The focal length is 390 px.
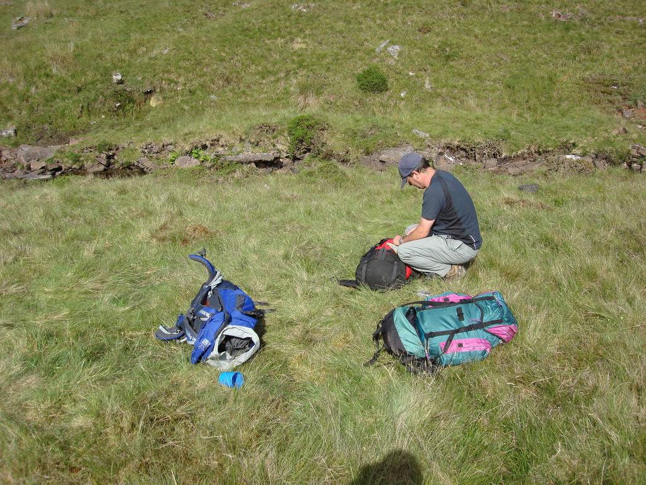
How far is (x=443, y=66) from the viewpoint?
15.4 metres

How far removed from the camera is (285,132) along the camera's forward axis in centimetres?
1273

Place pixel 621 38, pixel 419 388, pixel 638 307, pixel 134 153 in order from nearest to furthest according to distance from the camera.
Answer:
pixel 419 388 < pixel 638 307 < pixel 134 153 < pixel 621 38

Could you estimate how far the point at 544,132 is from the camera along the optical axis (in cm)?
1216

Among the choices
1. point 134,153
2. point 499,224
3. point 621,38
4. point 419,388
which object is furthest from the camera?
point 621,38

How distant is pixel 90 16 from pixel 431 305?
2488 cm

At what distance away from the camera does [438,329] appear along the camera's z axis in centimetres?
312

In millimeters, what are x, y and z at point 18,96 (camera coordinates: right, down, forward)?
(-11504, -5496, 14781)

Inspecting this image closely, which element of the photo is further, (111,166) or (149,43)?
(149,43)

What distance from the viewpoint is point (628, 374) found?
259cm

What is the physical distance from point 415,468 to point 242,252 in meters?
3.65

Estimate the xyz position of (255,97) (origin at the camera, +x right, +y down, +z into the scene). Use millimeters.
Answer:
(-2588, -5576, 15062)

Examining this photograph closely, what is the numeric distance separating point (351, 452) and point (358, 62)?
52.4 feet

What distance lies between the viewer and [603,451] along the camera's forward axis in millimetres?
2145

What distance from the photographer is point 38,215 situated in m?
6.32

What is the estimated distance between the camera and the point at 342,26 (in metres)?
17.7

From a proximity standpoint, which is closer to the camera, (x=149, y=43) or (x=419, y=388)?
(x=419, y=388)

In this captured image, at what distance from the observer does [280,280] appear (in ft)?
15.0

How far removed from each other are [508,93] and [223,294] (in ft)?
47.2

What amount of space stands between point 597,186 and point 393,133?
600 cm

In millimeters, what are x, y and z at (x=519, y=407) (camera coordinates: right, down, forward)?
(1273, 1069, 2533)

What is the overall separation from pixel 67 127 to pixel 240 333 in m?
14.9

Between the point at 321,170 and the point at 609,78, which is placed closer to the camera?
the point at 321,170
